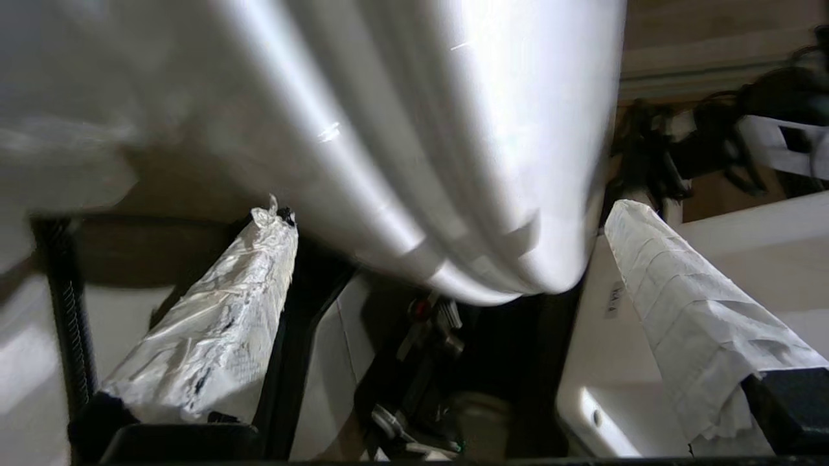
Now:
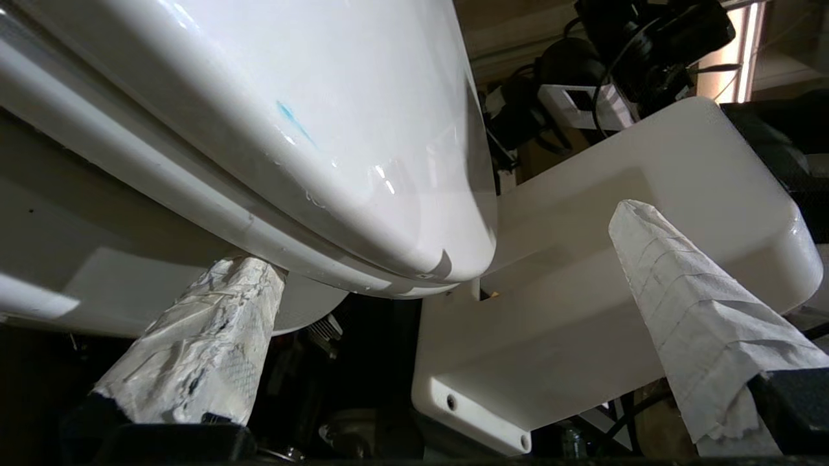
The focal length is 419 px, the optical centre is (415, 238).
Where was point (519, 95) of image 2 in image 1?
[714, 122]
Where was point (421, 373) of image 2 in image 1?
[571, 381]
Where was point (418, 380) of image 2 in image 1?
[566, 387]
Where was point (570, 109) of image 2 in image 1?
[778, 147]
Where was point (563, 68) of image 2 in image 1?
[778, 100]
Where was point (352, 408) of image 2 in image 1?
[477, 393]
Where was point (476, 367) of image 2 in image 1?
[636, 390]
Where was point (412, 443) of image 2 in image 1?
[546, 445]
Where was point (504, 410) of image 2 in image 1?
[645, 444]
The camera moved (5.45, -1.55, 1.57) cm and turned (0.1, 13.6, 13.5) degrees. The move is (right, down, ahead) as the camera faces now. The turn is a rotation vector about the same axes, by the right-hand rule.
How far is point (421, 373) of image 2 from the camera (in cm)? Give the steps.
Match in image 1: (571, 381)
Lens distortion: small
Corrected for the turn = (571, 381) rotated by (-0.1, -13.6, -13.5) degrees = (493, 346)
Disparity in x = 493 - 421 = 72 px
Pixels from centre = 493 - 415 = 78 px
Depth = (focal length · move right - pixels from centre · move ahead) / disparity = (419 · 5.45 - 78 · 1.57) / 72 = (2283.55 - 122.46) / 72 = 2161.09 / 72 = 30.0 cm
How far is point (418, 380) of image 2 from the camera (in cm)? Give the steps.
Match in image 1: (566, 387)
Lens distortion: small
Corrected for the turn = (566, 387) rotated by (-0.1, -13.6, -13.5) degrees = (490, 353)
Disparity in x = 490 - 418 = 72 px
Pixels from centre = 490 - 415 = 75 px
Depth = (focal length · move right - pixels from centre · move ahead) / disparity = (419 · 5.45 - 75 · 1.57) / 72 = (2283.55 - 117.75) / 72 = 2165.8 / 72 = 30.1 cm
